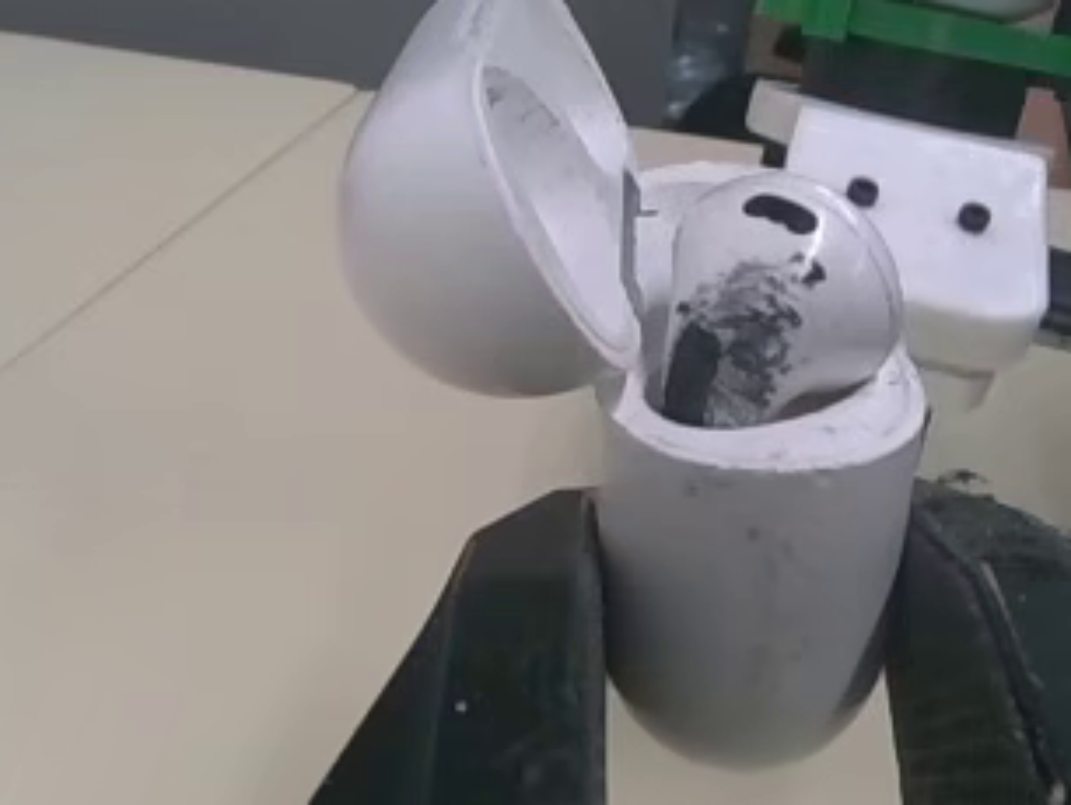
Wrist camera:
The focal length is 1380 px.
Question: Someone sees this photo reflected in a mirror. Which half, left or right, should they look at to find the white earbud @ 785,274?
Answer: Left.

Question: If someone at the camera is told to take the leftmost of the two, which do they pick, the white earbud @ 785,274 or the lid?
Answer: The lid.

